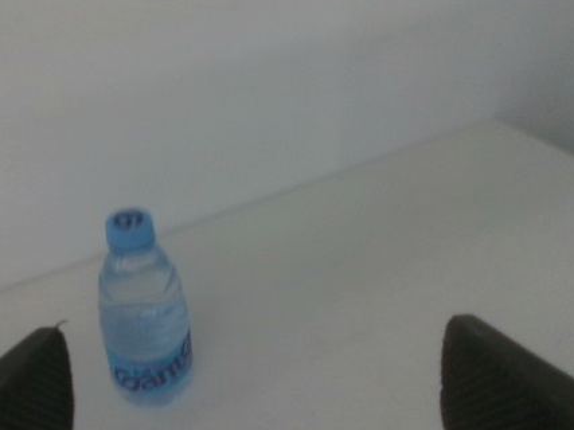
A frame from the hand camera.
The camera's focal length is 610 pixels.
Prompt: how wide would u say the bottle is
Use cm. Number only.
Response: 6.1

